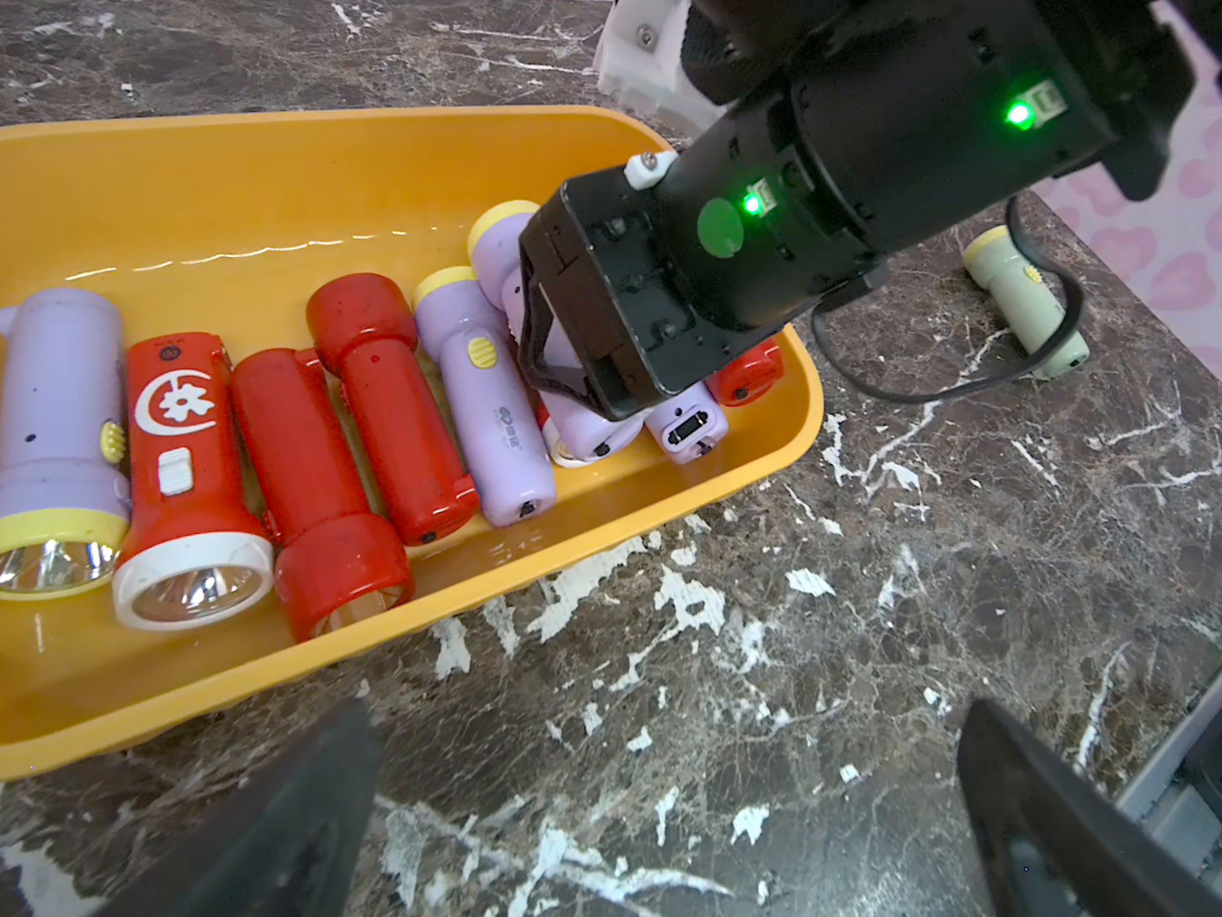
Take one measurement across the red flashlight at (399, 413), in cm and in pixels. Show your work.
Actual size: about 12.4 cm
Edges: (339, 278), (452, 532)
Size in the image = sqrt((452 - 339)^2 + (532 - 278)^2) = 278 px
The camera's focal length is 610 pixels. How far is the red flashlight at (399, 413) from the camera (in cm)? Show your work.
Distance from the camera = focal length * actual size / size in the image = 610 * 12.4 / 278 = 27.2 cm
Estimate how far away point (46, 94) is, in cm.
35.8
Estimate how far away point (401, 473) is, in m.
0.260
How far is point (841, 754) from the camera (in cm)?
28.3
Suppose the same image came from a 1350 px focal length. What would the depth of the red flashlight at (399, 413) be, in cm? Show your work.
Distance from the camera = focal length * actual size / size in the image = 1350 * 12.4 / 278 = 60.2 cm
